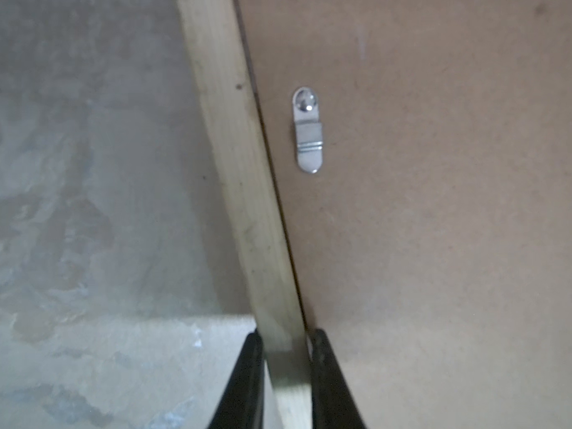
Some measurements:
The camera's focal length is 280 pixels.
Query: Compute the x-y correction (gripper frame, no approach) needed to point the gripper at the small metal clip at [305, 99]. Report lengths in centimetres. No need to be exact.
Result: right by 1 / up by 7
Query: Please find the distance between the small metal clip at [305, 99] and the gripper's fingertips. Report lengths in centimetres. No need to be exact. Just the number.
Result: 8
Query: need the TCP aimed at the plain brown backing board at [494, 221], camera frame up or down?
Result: up
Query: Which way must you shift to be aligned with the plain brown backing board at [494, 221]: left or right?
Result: right
